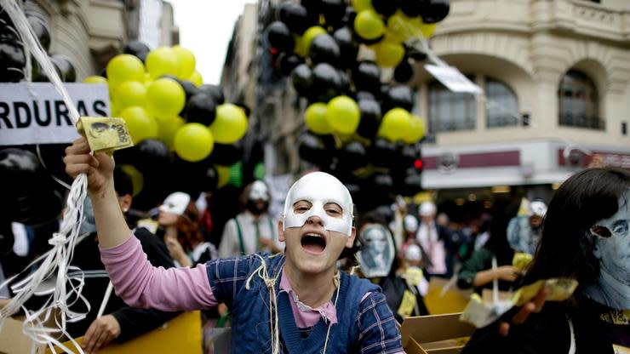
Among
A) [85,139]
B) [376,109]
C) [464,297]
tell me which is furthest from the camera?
[376,109]

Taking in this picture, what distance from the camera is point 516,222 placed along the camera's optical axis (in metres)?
3.92

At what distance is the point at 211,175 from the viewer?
4.94 meters

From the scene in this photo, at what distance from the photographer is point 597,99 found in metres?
16.0

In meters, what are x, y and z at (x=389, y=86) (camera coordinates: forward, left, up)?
(6.24, -0.98, 1.19)

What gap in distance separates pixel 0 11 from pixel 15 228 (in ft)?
10.5

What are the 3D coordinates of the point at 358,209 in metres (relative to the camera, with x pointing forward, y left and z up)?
(6.13, -0.57, -0.42)

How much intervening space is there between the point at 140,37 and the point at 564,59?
1427cm

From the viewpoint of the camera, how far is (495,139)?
15.3 m

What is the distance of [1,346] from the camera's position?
66.4 inches

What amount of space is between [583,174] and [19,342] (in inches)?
80.9

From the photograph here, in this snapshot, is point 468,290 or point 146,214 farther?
point 146,214

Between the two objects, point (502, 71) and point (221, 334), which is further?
point (502, 71)

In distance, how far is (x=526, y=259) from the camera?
11.7 ft

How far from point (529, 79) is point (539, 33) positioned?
139 cm

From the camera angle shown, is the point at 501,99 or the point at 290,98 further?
the point at 290,98

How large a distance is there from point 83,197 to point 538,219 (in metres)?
3.59

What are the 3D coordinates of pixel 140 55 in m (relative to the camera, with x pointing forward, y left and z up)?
(4.67, 1.73, 1.20)

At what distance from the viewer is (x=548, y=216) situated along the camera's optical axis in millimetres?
1614

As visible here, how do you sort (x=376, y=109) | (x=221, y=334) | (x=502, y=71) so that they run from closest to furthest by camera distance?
(x=221, y=334)
(x=376, y=109)
(x=502, y=71)

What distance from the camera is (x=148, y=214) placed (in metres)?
4.75

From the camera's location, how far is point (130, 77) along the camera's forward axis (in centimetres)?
395

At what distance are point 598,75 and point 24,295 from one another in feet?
59.6
